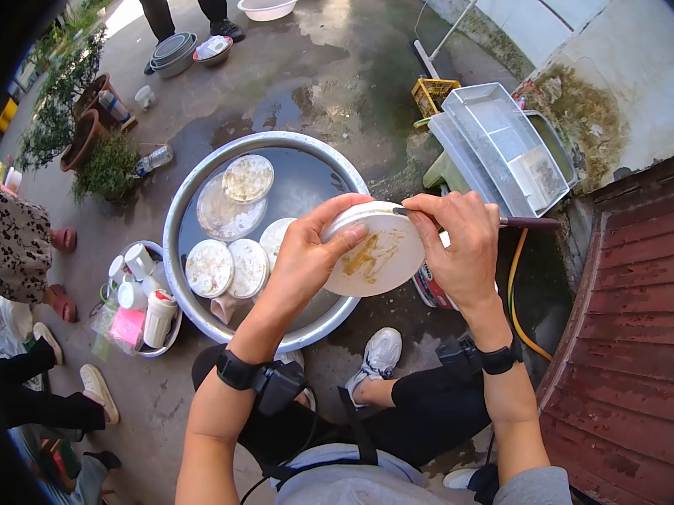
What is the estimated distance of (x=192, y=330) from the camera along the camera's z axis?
2.211 ft

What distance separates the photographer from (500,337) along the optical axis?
0.228 m

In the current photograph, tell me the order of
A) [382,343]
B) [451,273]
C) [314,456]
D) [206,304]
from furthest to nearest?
[382,343] → [206,304] → [314,456] → [451,273]

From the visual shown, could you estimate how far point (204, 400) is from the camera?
21.9cm

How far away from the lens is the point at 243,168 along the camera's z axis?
0.648m

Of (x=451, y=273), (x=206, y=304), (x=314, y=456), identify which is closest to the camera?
(x=451, y=273)

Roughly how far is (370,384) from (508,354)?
42.1cm

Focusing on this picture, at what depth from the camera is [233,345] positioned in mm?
229

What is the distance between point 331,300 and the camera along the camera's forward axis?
24.59 inches

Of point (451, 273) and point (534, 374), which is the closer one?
point (451, 273)

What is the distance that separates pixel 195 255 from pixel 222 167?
0.811 ft

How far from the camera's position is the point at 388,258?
0.310 metres

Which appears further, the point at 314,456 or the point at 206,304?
the point at 206,304

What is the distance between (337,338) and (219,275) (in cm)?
36.7

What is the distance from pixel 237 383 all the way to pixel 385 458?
1.085 feet

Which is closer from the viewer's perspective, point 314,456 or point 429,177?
point 314,456

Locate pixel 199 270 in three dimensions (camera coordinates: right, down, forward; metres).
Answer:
(-0.358, 0.044, 0.604)

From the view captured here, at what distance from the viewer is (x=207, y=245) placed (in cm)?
61.3

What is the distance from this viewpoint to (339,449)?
1.195 feet

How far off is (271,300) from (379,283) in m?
0.163

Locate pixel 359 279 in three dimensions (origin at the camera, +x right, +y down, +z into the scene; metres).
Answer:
(0.028, 0.035, 0.330)

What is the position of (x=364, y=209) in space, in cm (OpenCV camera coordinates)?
(2.8, -4.5, 26.7)

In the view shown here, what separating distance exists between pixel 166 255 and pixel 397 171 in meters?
0.729
